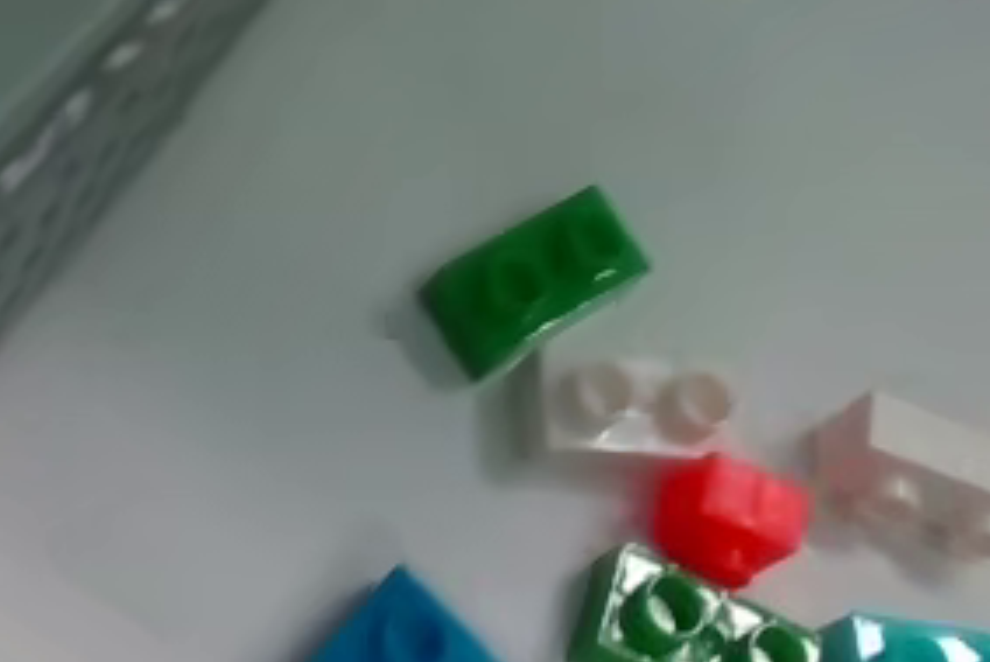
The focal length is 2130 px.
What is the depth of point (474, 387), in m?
0.30
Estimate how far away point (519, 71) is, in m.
0.33
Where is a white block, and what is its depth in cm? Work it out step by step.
Position in the image: (599, 408)
Edges: (532, 394), (735, 404)
Size in pixels = sqrt((735 - 532)^2 + (404 - 394)^2) = 203 px
Real size: about 2.9 cm
Distance from the camera = focal length * real size / size in pixels = 2130 * 2.9 / 203 = 30.4 cm
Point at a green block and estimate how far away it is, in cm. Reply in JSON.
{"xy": [662, 635], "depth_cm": 27.9}
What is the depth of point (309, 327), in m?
0.30
